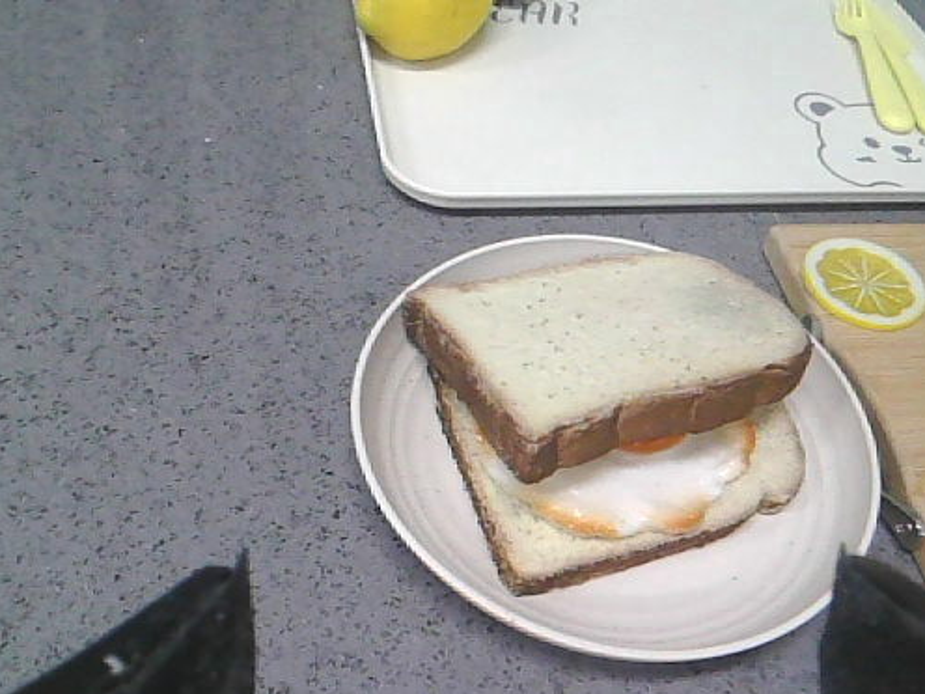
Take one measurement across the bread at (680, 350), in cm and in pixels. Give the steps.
Real size ≈ 13.6 cm
Opposite edges: (453, 388), (804, 330)
Size in the image = √((804 - 453)² + (388 - 330)²) = 356 px
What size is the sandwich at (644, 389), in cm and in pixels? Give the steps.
Real size ≈ 14.0 cm
Opposite edges: (451, 450), (807, 339)
Size in the image = √((807 - 451)² + (450 - 339)²) = 373 px
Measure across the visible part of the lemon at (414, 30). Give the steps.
Real size ≈ 6.3 cm
Opposite edges: (364, 30), (478, 30)
Size in the image = 478 - 364 = 114 px
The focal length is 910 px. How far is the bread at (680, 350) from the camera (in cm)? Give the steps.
Depth = focal length × real size / size in the image = 910 × 13.6 / 356 = 34.8 cm
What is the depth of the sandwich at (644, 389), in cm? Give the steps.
Depth = focal length × real size / size in the image = 910 × 14.0 / 373 = 34.2 cm
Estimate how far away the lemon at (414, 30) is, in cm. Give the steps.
Depth = focal length × real size / size in the image = 910 × 6.3 / 114 = 50.3 cm
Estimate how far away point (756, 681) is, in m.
0.310
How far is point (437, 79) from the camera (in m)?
0.510
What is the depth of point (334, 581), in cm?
30.9
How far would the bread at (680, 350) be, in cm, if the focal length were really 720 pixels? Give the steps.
Depth = focal length × real size / size in the image = 720 × 13.6 / 356 = 27.5 cm
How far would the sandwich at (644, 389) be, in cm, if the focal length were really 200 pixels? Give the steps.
Depth = focal length × real size / size in the image = 200 × 14.0 / 373 = 7.5 cm
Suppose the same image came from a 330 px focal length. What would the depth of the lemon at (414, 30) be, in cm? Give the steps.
Depth = focal length × real size / size in the image = 330 × 6.3 / 114 = 18.2 cm
